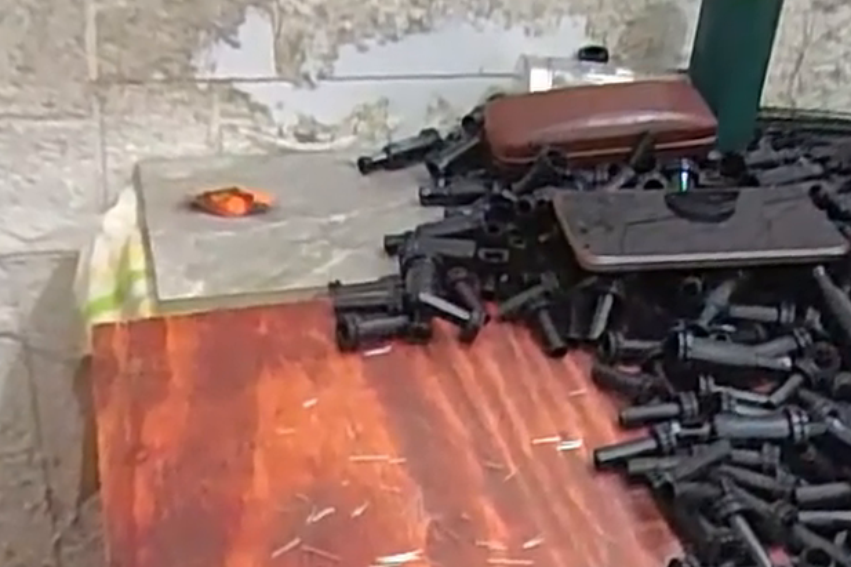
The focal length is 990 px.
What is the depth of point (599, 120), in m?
0.66
